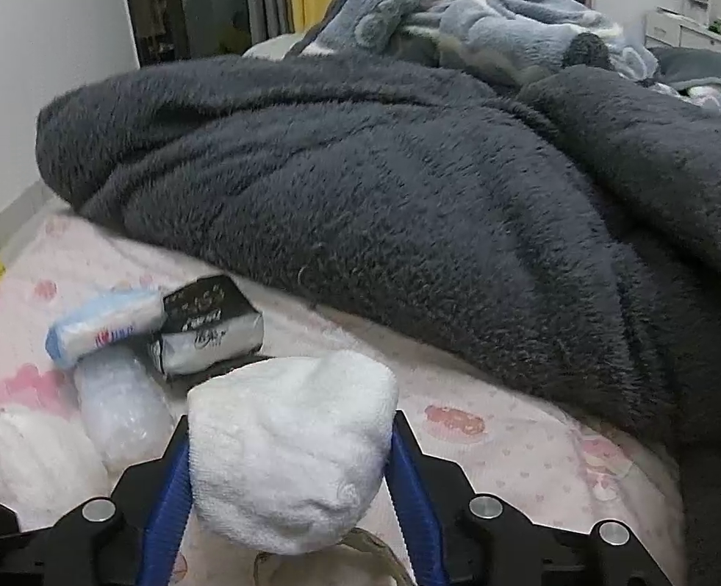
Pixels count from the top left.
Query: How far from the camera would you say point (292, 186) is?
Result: The camera is 10.0 inches from point (292, 186).
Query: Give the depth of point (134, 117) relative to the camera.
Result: Close to 11.5 inches.
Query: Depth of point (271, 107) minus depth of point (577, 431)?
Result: Something like 4.7 inches.
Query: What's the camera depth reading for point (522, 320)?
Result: 8.0 inches or so.
